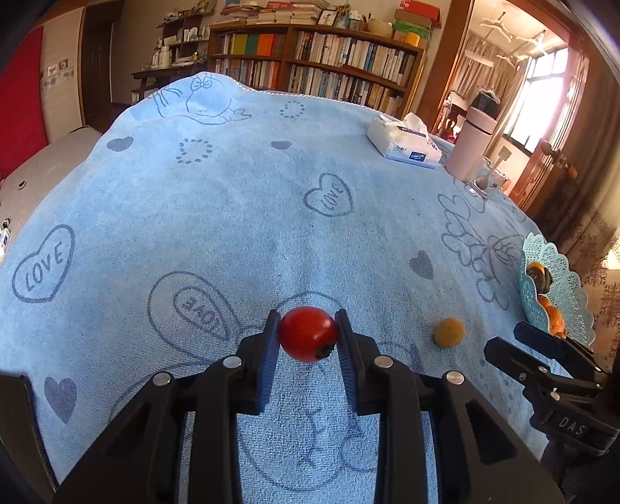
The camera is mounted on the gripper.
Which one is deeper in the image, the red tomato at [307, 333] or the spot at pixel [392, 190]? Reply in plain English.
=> Between the spot at pixel [392, 190] and the red tomato at [307, 333], the greater distance from the camera belongs to the spot at pixel [392, 190].
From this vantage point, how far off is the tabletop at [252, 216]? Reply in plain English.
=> From the look of it, the tabletop at [252, 216] is 220 millimeters from the camera.
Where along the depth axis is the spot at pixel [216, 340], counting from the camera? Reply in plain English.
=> The depth of the spot at pixel [216, 340] is 140 millimeters.
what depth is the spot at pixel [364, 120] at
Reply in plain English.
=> In camera coordinates, the spot at pixel [364, 120] has a depth of 443 millimeters.
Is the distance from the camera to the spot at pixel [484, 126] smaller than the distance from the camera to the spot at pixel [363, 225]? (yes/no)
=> no
